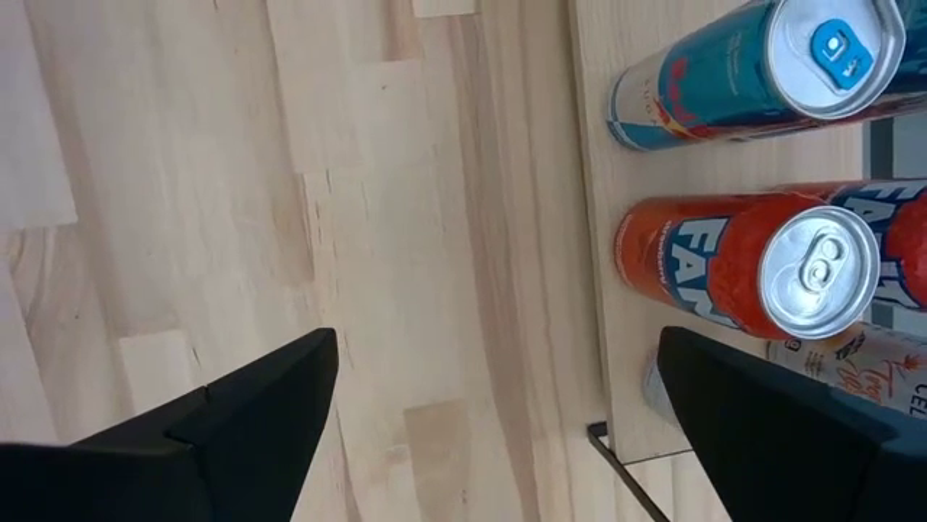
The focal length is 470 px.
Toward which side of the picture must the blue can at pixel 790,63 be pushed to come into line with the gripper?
left
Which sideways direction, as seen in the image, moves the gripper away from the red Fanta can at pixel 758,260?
left
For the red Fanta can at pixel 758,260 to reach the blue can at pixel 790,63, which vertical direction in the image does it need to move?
up
